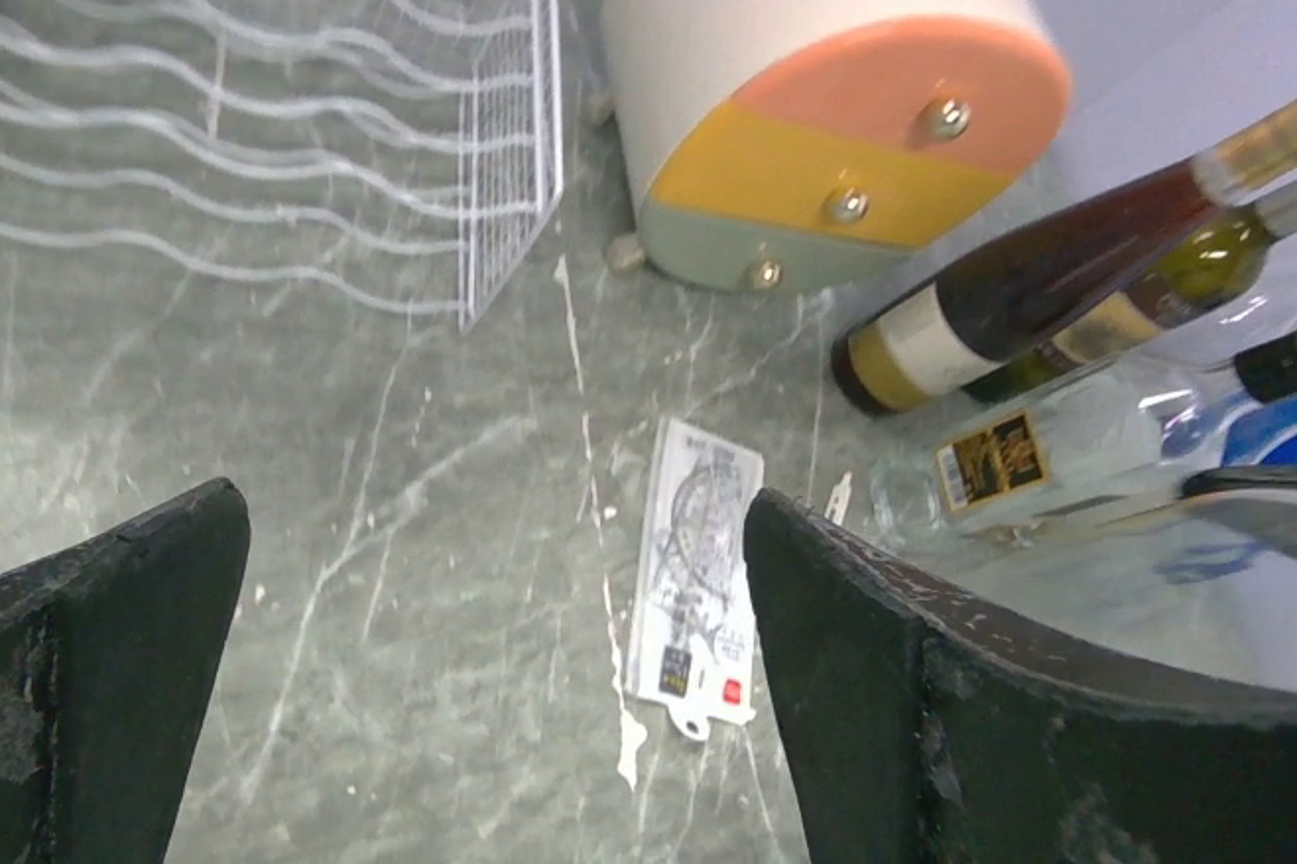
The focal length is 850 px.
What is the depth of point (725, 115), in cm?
43.2
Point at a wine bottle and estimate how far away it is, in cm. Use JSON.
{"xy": [1020, 288], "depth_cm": 50.7}
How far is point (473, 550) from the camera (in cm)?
46.6
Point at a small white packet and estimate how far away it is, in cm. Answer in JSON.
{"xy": [689, 622], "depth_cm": 49.7}
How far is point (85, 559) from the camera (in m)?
0.103
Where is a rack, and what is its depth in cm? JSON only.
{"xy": [262, 85], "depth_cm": 52.5}
